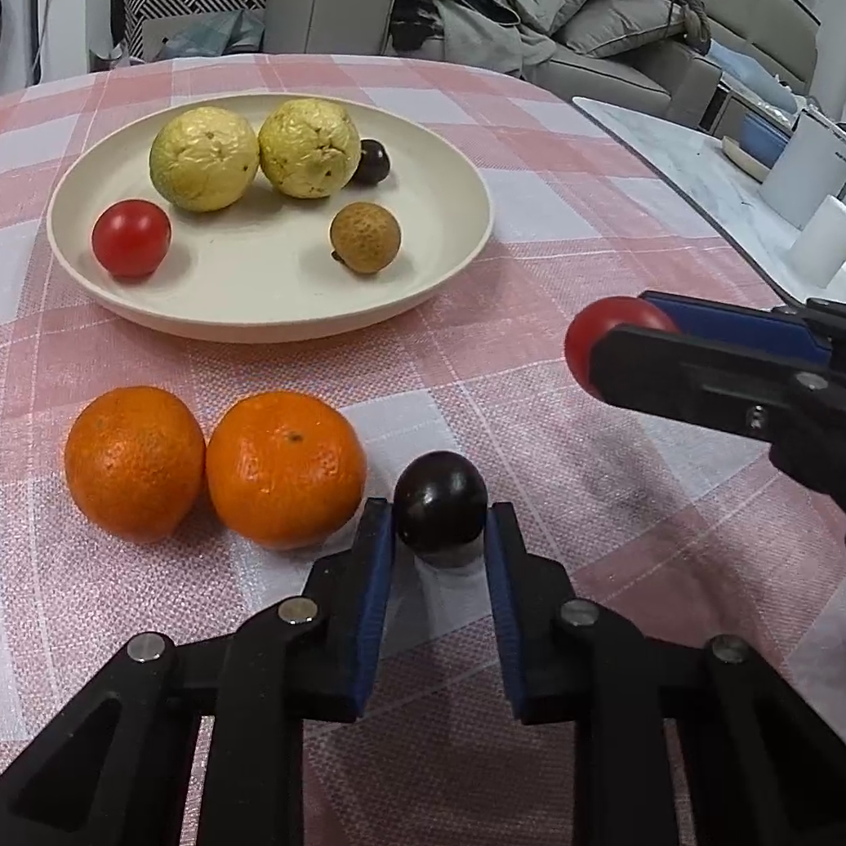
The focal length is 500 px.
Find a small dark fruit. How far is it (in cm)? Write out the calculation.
Location: (441, 498)
Edges: (430, 453), (449, 551)
Span in pixels = √((449 - 430)² + (551 - 453)²) = 100 px
True span ≈ 2.4 cm
Distance from the camera = focal length · true span / span in pixels = 500 · 2.4 / 100 = 12.0 cm
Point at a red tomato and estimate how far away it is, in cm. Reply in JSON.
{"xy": [132, 233], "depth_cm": 15.0}
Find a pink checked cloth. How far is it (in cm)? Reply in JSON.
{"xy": [640, 520], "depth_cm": 15.6}
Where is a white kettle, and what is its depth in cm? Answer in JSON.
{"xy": [821, 162], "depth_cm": 64.9}
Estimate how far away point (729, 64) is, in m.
1.47
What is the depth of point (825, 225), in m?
0.54
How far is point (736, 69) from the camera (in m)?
1.48
